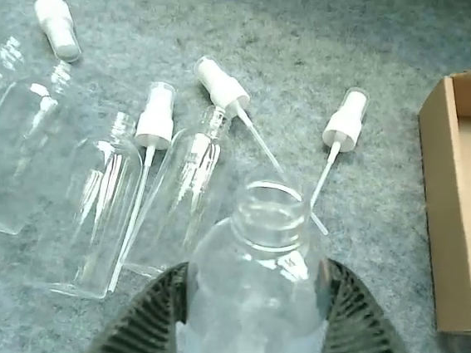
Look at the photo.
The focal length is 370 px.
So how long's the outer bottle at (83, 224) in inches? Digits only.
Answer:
3.8
